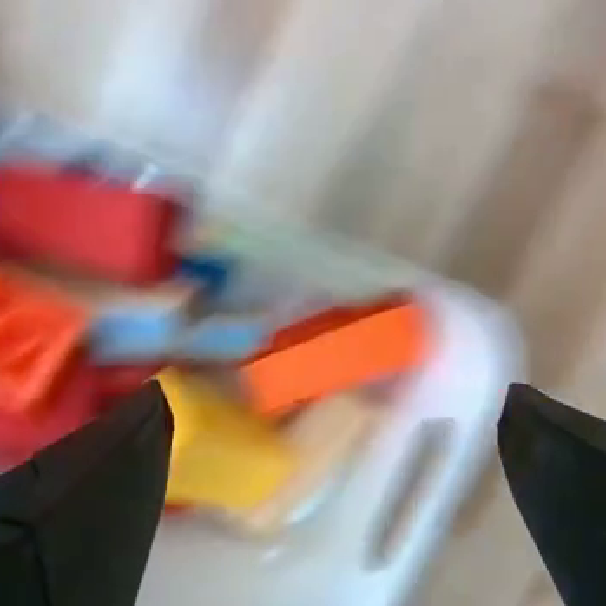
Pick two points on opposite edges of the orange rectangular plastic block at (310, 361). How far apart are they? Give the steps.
Real span ≈ 6.9 cm
Edges: (245, 387), (425, 316)
Apparent span = √((425 - 245)² + (387 - 316)²) = 193 px
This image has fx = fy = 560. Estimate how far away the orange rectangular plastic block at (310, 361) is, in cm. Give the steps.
Distance from the camera = focal length × real span / apparent span = 560 × 6.9 / 193 = 20.0 cm
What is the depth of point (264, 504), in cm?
22.7
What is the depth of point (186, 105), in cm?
20.8
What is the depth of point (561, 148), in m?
0.219
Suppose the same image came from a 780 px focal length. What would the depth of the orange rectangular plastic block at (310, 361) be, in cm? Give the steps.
Distance from the camera = focal length × real span / apparent span = 780 × 6.9 / 193 = 27.9 cm
